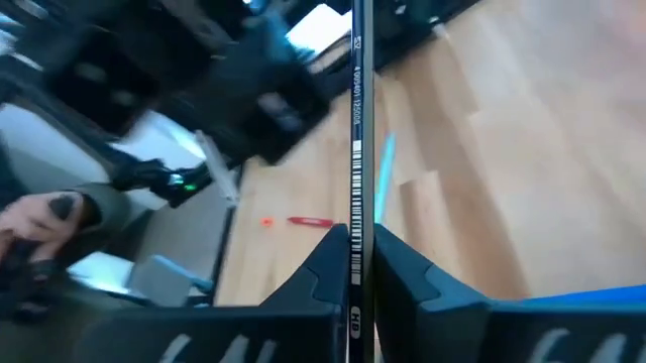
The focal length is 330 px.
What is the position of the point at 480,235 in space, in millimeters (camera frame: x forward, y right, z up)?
(258, 120, -42)

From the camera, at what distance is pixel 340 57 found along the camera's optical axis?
0.520 meters

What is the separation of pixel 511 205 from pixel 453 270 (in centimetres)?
6.8

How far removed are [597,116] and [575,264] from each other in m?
0.114

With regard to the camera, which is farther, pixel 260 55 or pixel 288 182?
pixel 288 182

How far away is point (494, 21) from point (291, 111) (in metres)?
0.300

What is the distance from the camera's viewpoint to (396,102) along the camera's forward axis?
0.405m

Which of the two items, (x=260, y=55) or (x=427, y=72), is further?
(x=427, y=72)

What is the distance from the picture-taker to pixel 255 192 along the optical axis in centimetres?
54.3

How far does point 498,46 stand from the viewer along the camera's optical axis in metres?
0.335

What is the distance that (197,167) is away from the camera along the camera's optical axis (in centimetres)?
72.2

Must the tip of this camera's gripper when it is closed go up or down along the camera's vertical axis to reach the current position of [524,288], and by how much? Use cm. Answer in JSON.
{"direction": "down", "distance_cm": 5.4}

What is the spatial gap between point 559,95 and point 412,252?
26.5 centimetres

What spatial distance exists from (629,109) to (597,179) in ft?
0.187

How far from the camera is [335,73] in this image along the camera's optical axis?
510 millimetres

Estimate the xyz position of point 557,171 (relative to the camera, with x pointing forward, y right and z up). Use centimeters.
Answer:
(24.0, 17.0, 0.8)

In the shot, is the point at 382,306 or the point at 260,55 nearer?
the point at 382,306

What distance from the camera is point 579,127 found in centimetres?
24.4

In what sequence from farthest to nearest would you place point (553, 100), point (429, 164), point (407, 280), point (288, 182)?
1. point (288, 182)
2. point (429, 164)
3. point (553, 100)
4. point (407, 280)

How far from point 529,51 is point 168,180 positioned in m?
0.700

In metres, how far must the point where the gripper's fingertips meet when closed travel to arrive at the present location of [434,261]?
0.188

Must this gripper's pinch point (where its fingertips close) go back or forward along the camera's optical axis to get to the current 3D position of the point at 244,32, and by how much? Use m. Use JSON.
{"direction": "forward", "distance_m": 0.049}

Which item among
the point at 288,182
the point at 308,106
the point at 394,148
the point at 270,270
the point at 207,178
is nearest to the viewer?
the point at 308,106

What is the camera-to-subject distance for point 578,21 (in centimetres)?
28.5

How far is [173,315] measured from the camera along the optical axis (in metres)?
0.035

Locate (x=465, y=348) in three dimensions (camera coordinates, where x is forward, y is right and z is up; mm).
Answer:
(42, 18, -22)

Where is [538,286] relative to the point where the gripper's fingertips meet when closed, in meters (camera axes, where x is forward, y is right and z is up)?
(0.106, 0.129, -0.051)
